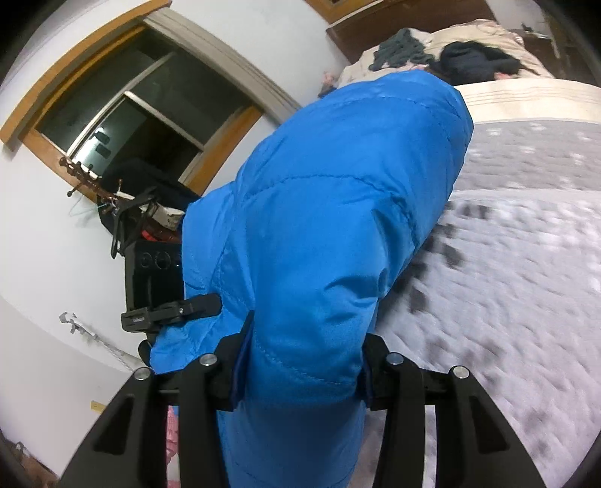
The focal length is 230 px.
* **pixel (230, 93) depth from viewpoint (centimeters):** 160
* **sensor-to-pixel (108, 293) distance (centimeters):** 108
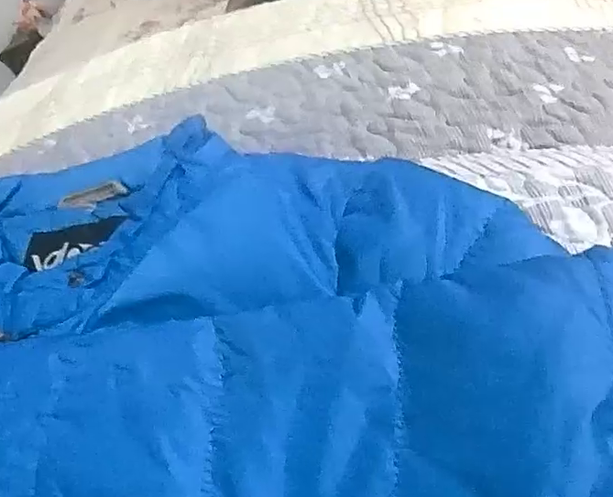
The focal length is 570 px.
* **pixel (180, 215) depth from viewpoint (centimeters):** 27
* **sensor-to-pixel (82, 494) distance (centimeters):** 16
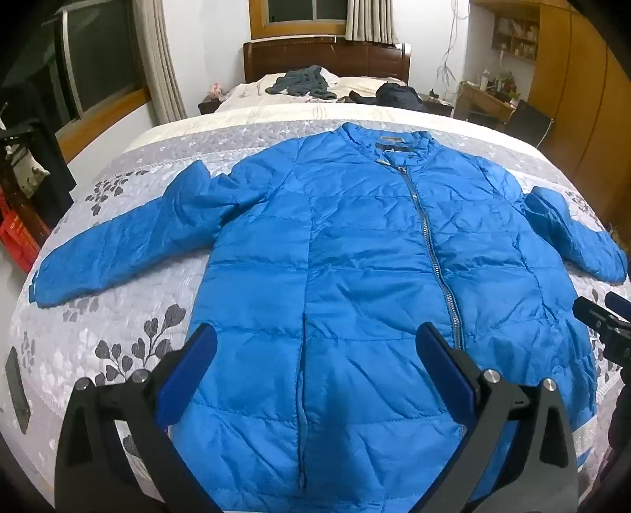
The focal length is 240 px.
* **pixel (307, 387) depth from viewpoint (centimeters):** 15
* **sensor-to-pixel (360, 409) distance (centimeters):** 14
